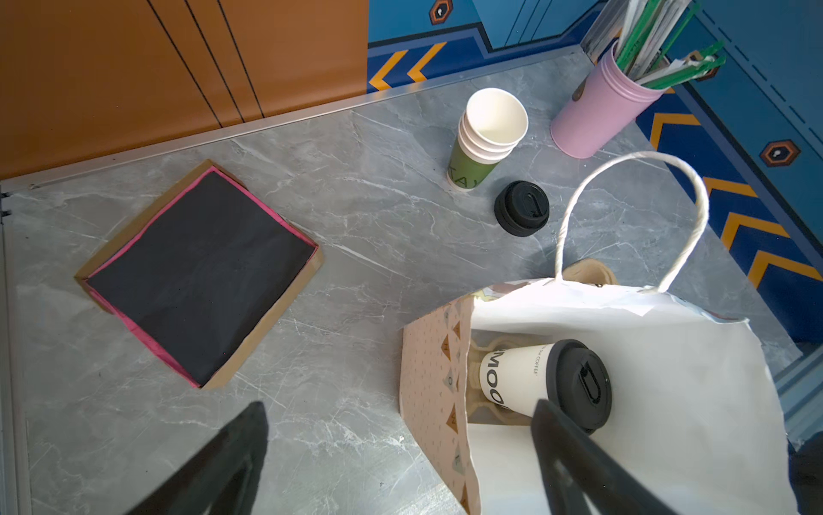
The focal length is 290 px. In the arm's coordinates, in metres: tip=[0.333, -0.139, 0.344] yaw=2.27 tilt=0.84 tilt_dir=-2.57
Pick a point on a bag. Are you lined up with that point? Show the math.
Bag: pixel (692, 431)
Spot straight below the gripper: (370, 381)
Offset right in the image ≈ 0.248 m
Offset up in the image ≈ -0.031 m
Image right, in the arm's axes = (cos(yaw), sin(yaw)) = (cos(2.27), sin(2.27)) = (-0.644, 0.765)
Image up, in the arm's axes = (-sin(yaw), cos(yaw)) = (-0.765, -0.644)
Move = offset right × image right + offset up × image up = 0.248 × (-0.644, 0.765) + (-0.031) × (-0.765, -0.644) = (-0.136, 0.210) m
Goal = tip + move = (0.333, -0.139) + (-0.136, 0.210) = (0.197, 0.071) m
Distance to move = √((-0.136)² + 0.210²) = 0.250 m
Lined up (within 0.02 m)? 0.250 ≥ 0.02, so no
